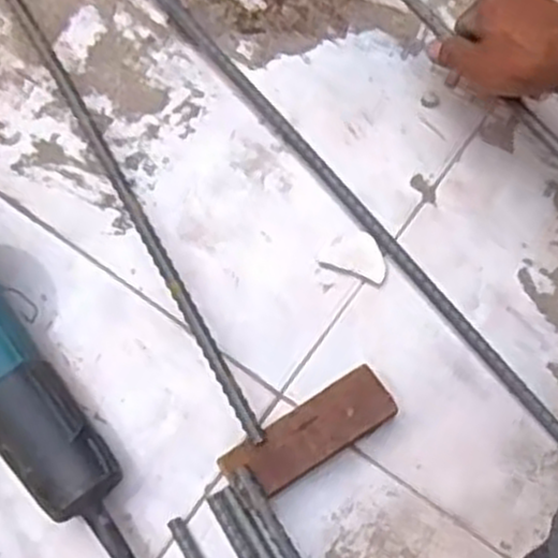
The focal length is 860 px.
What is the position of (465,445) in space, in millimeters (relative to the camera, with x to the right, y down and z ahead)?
(139, 124, 622)

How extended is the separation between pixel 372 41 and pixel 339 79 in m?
0.043

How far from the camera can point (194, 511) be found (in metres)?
0.616

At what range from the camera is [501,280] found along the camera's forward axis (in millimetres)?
654

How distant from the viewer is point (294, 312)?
662mm

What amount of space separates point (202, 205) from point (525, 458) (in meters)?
0.319

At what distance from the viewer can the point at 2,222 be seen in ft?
2.297

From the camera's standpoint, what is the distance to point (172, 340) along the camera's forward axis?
0.665 metres

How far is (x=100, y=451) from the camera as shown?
594mm

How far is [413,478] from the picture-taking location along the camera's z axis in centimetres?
61.7

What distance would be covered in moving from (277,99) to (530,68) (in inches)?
8.95

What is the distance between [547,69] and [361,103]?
7.45 inches

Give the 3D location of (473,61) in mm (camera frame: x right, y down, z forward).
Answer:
(134, -148, 591)

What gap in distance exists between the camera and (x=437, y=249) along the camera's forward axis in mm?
661

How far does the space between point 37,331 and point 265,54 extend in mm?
291

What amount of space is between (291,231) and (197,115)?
12.9 centimetres

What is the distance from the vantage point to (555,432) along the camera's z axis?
0.611 meters

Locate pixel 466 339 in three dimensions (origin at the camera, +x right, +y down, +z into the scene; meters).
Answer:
(0.142, 0.046, 0.638)
